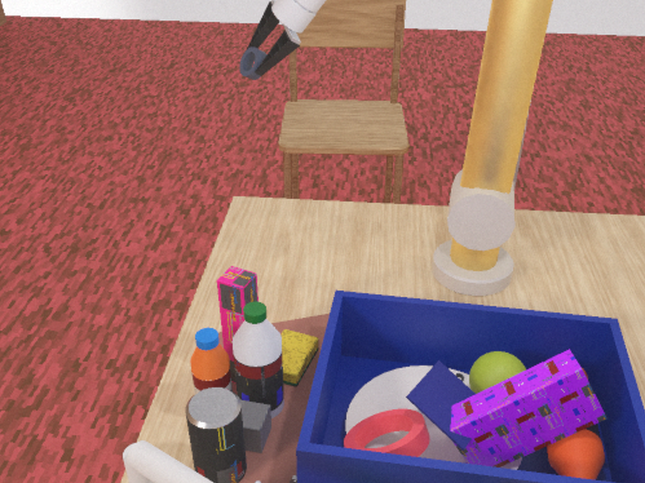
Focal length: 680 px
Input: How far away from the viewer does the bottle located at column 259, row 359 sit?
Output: That's 88.7 cm.
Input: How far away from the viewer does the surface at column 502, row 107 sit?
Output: That's 102.9 cm.
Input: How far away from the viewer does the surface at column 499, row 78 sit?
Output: That's 100.8 cm.
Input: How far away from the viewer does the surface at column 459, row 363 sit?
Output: That's 102.8 cm.
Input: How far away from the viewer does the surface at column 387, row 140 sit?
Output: That's 232.9 cm.
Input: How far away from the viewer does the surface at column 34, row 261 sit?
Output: That's 252.2 cm.
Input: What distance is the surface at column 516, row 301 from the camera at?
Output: Approximately 117.9 cm.
